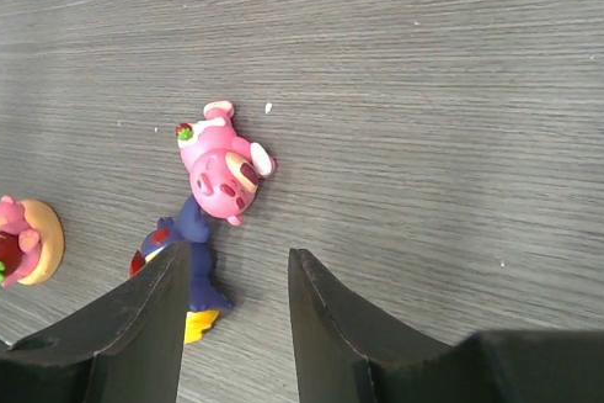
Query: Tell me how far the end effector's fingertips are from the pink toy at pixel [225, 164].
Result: 88 millimetres
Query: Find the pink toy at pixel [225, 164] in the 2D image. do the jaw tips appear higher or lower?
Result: lower
